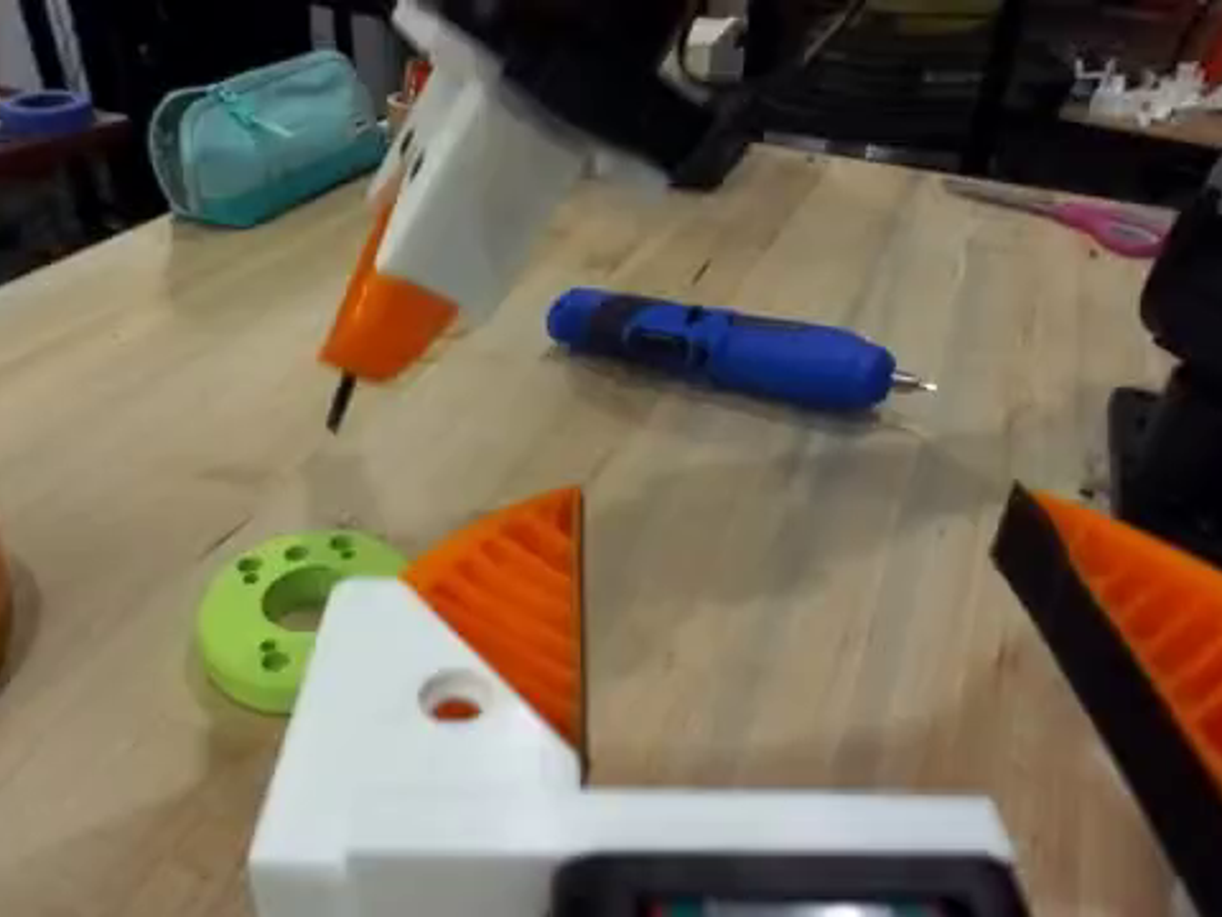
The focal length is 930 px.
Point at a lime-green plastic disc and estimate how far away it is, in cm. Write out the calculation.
Position in the image: (271, 584)
Opposite edges: (217, 687), (343, 530)
Span in the image = sqrt((343 - 217)**2 + (687 - 530)**2) = 201 px
Physical span ~ 8.5 cm
Depth = focal length * physical span / span in the image = 930 * 8.5 / 201 = 39.3 cm
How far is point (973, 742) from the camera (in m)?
0.345
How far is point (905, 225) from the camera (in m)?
0.775
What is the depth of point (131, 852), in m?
0.300
